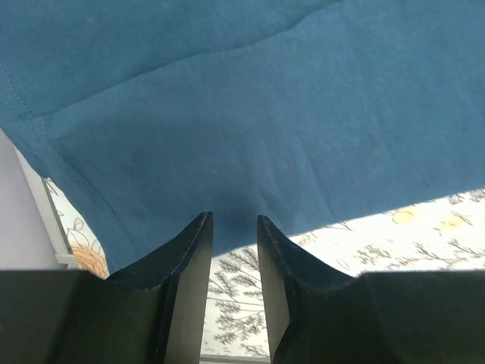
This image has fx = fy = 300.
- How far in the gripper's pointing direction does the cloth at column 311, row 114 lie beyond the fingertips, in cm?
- 3.7 cm
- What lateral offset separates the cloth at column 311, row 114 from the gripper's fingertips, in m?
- right by 0.037 m
